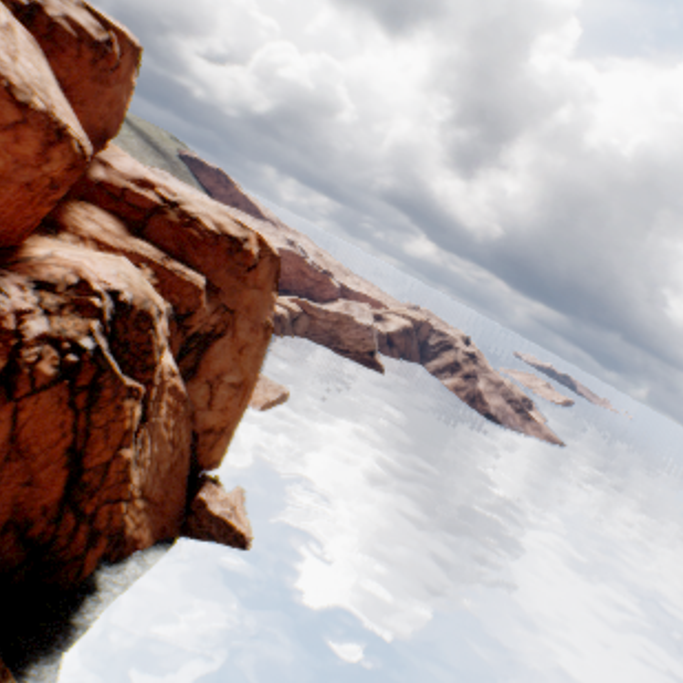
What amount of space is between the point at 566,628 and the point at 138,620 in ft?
138

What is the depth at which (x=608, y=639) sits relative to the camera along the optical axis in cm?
6962

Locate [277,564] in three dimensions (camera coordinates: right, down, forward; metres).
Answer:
(-3.96, 15.77, 55.10)

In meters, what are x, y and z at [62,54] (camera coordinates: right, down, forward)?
(-15.74, -16.93, 43.27)

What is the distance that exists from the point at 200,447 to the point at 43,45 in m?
32.6

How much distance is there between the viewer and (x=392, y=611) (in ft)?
184

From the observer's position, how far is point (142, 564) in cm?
4796

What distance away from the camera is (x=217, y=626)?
150ft

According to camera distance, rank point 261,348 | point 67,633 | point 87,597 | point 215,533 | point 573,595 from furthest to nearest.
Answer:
point 573,595, point 261,348, point 215,533, point 87,597, point 67,633

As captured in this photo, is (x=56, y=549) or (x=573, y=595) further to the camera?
(x=573, y=595)

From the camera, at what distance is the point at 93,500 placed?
41.2 meters

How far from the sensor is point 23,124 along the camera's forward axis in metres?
37.6

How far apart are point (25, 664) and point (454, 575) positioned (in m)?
39.7

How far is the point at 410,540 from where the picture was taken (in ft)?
230

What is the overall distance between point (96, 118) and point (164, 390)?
59.9 ft

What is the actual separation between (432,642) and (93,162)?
4276cm

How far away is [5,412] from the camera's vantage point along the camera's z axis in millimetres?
34545

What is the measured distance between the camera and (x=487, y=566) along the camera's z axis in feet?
238

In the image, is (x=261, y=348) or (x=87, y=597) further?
(x=261, y=348)

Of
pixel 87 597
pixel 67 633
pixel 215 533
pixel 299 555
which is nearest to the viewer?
pixel 67 633

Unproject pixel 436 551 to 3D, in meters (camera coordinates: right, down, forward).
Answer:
(9.78, 19.97, 70.53)

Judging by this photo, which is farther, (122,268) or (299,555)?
(299,555)

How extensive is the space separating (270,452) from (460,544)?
21.7 meters
